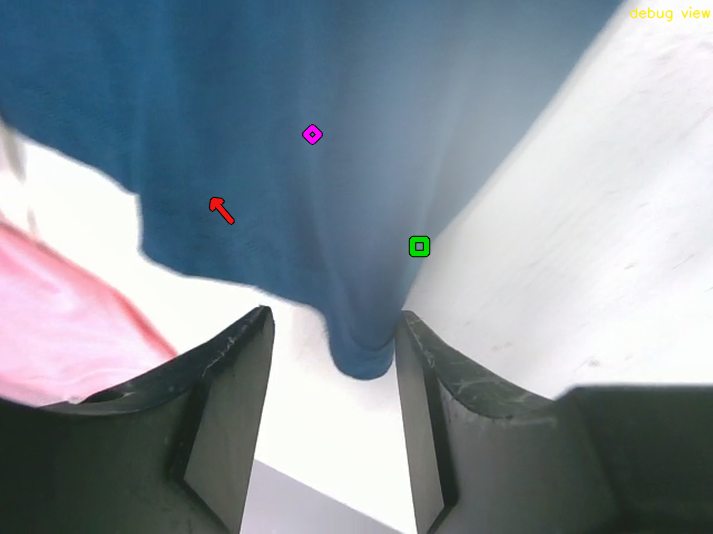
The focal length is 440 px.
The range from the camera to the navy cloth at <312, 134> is 12.8 centimeters.
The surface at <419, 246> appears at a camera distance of 14.5 centimeters.
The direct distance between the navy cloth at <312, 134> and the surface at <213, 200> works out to 5.0 centimeters.
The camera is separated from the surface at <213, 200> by 15.6 centimeters.
